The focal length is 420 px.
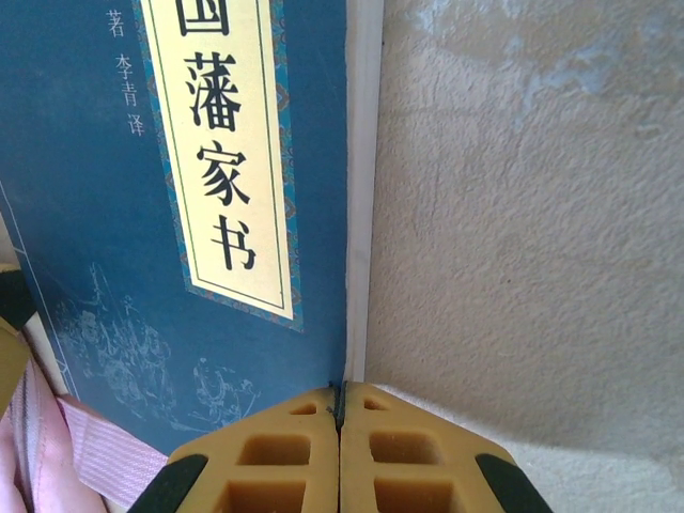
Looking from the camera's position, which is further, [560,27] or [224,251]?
[224,251]

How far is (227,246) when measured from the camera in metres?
0.09

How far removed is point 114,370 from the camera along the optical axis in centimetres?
13.6

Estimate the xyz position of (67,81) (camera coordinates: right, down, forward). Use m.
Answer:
(-0.062, -0.039, 0.095)

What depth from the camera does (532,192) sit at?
6.6 cm

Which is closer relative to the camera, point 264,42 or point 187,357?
point 264,42

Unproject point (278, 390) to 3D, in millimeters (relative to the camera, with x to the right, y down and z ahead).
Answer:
(-14, 32, 99)

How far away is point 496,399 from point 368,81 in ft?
0.21

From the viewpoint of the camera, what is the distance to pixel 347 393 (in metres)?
0.09

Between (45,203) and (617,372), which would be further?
(45,203)

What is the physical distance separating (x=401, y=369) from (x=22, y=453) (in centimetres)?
20.5

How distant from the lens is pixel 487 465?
0.06 m

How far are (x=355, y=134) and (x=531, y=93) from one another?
0.03 metres

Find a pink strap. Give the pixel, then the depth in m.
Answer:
(100, 451), 0.180 m

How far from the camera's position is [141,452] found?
0.16 meters

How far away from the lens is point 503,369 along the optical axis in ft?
0.26

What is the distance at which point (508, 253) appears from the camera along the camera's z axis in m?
0.07

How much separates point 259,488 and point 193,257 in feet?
0.18
